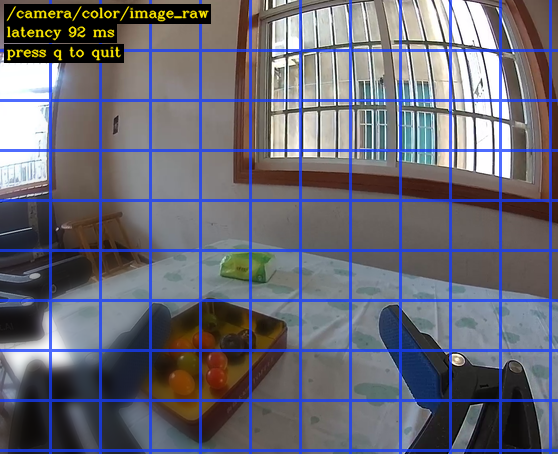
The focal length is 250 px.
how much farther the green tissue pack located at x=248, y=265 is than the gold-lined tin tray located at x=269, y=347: 31.4 cm
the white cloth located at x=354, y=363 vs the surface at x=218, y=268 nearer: The white cloth located at x=354, y=363
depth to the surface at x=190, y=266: 72.3 cm
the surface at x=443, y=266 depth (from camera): 78.2 cm
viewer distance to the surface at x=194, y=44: 129.9 cm
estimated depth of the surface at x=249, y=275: 63.3 cm
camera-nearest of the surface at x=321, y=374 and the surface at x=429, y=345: The surface at x=429, y=345
